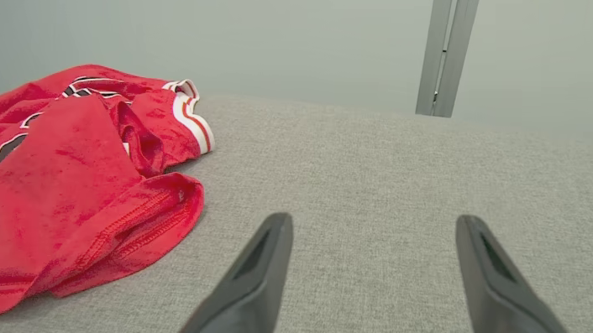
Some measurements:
In the actual world, point x=228, y=64 is how far from point x=133, y=148 in cm? Tell me briefly.
Answer: Close to 56.6 cm.
Which of point x=379, y=232 and point x=218, y=85 is the camera farther from? Answer in a sentence.
Answer: It would be point x=218, y=85.
Is point x=228, y=64 nearer to the camera than point x=406, y=122, or the other way round? Answer in a sentence.
Answer: It looks like point x=406, y=122 is nearer.
Can you tell how far point x=133, y=148 is from the camera in cm? Answer in a sentence.
Answer: Its depth is about 30.4 cm.
